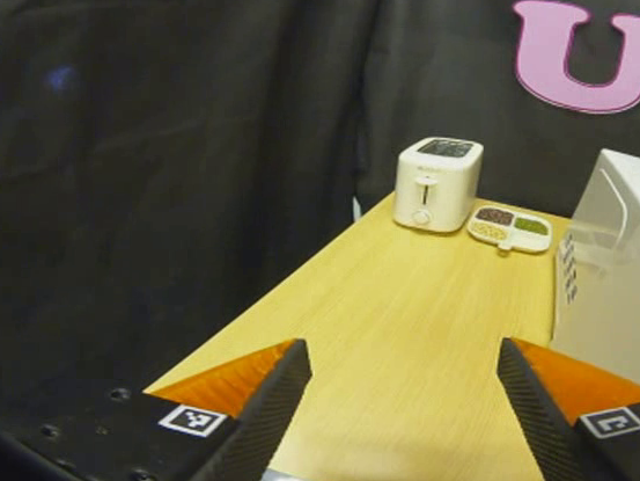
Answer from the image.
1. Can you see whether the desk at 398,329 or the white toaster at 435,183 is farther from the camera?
the white toaster
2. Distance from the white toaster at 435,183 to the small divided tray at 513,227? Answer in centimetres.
20.8 cm
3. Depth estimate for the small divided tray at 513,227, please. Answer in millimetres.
636 mm
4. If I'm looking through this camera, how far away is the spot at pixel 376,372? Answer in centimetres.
37.8 cm
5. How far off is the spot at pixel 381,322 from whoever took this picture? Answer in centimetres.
44.8 cm
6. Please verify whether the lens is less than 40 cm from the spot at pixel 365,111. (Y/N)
N
